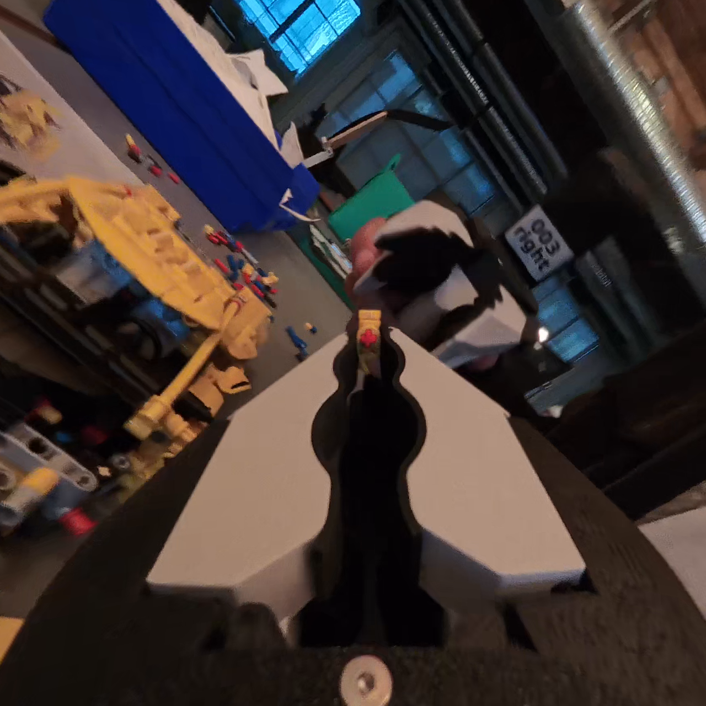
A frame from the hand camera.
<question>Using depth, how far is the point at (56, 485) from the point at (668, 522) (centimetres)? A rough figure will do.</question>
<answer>29 centimetres.</answer>
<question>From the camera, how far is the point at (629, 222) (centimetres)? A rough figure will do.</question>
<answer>24 centimetres.</answer>
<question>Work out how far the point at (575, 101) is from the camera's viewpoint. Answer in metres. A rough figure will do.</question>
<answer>4.49 metres.</answer>
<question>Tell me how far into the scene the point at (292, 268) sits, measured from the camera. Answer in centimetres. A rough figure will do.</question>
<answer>66 centimetres.</answer>
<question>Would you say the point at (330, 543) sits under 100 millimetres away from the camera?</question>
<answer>Yes.</answer>
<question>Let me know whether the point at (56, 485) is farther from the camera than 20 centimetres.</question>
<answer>No.</answer>
